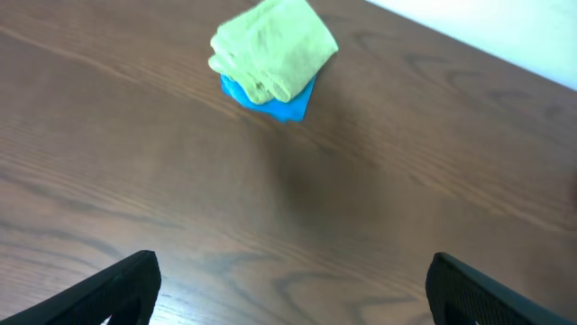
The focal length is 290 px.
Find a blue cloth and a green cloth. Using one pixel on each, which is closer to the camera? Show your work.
Blue cloth: pixel (289, 111), depth ≈ 46.6 cm
Green cloth: pixel (273, 45), depth ≈ 41.2 cm
Comparison: 41.2 < 46.6
Answer: green cloth
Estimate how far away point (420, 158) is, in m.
0.515
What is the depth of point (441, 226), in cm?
48.7
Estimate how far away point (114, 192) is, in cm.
39.7
